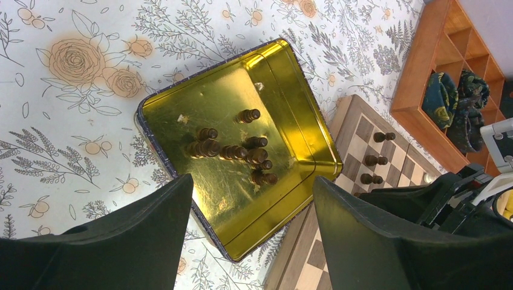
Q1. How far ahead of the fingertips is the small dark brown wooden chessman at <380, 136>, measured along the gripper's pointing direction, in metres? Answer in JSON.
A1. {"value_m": 0.171}

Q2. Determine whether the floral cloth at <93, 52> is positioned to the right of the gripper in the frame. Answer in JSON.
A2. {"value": false}

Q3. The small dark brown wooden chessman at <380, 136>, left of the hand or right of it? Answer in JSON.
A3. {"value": "right"}

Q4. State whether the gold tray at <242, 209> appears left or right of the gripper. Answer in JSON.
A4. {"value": "left"}

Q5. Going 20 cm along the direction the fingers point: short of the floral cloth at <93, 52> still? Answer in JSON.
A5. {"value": false}

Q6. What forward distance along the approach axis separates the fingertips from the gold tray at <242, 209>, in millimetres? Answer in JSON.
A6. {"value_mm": 54}

